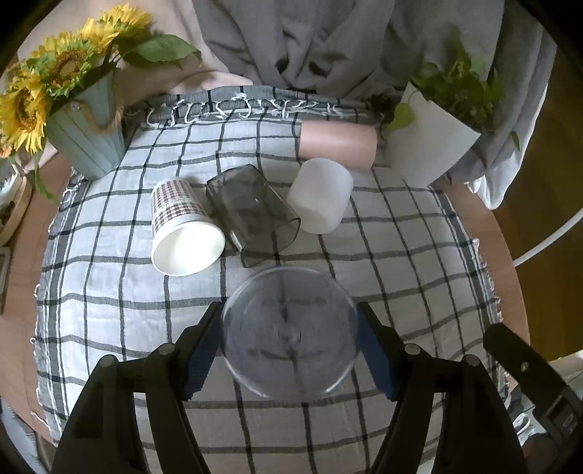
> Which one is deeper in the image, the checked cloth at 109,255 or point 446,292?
point 446,292
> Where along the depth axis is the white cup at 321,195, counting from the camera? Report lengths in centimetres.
21.7 cm
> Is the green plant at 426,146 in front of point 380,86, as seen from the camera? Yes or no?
yes
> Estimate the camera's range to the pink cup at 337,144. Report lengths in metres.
0.276 m
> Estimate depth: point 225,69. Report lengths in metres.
0.334 m
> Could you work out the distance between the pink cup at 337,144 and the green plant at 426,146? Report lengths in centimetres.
13.9 cm
